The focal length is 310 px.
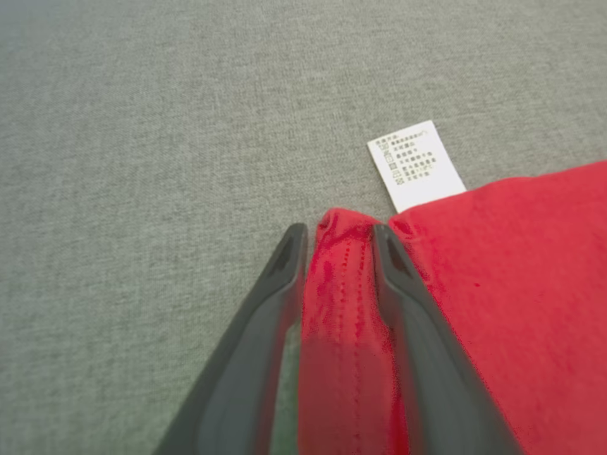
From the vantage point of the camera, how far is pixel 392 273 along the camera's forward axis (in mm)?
81

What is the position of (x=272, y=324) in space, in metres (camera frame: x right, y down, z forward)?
(-0.007, 0.022, 0.071)

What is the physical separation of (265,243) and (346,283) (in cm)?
3.0

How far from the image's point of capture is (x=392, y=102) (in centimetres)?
12.3

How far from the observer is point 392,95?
0.124 meters

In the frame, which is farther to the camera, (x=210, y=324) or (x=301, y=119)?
(x=301, y=119)

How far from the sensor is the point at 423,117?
0.118m

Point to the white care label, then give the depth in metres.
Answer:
[416, 164], 0.109 metres

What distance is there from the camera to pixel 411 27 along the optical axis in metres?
0.143

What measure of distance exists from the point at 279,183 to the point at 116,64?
107 millimetres

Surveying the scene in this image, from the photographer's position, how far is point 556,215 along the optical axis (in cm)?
9.6

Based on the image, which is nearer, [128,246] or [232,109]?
[128,246]

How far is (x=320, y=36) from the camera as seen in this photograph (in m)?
0.145

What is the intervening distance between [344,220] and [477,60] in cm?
10.2

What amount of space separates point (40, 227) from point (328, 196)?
0.103 metres

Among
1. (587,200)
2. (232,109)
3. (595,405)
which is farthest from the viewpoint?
(232,109)

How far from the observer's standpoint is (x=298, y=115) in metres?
0.124

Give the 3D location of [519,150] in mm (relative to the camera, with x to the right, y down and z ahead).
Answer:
(82, -29, 108)
